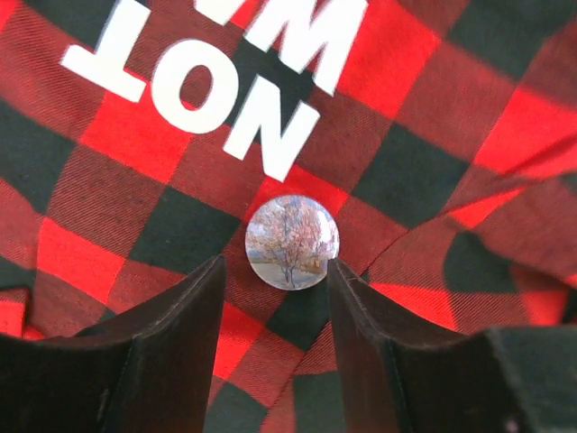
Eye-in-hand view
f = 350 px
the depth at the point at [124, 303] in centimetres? 16.7 cm
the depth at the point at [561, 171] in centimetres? 13.6 cm
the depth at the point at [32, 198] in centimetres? 15.0 cm
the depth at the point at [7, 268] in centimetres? 16.1 cm
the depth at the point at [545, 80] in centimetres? 14.5 cm
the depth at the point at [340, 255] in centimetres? 16.4 cm
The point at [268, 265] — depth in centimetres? 16.0 cm
